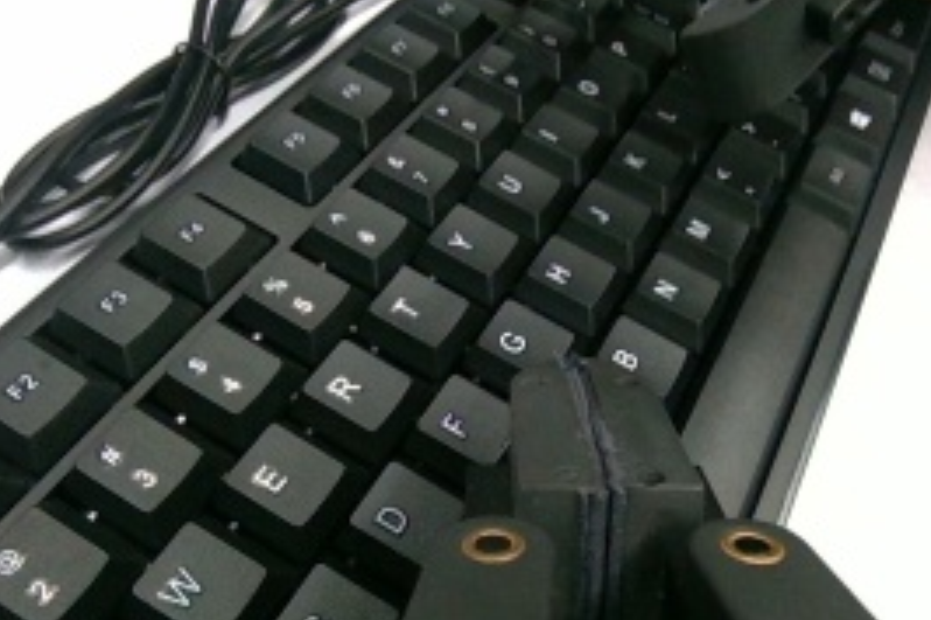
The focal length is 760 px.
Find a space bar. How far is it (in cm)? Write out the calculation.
Pixel: (736, 422)
Endpoints: (729, 339), (802, 373)
Size in the image = √((802 - 729)² + (373 - 339)²) = 81 px
Real size ≈ 1.5 cm
Distance from the camera = focal length × real size / size in the image = 760 × 1.5 / 81 = 14.1 cm
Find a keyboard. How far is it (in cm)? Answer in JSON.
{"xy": [166, 488], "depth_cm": 11.0}
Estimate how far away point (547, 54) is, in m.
0.175
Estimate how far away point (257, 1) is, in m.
0.201
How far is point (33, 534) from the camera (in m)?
0.104
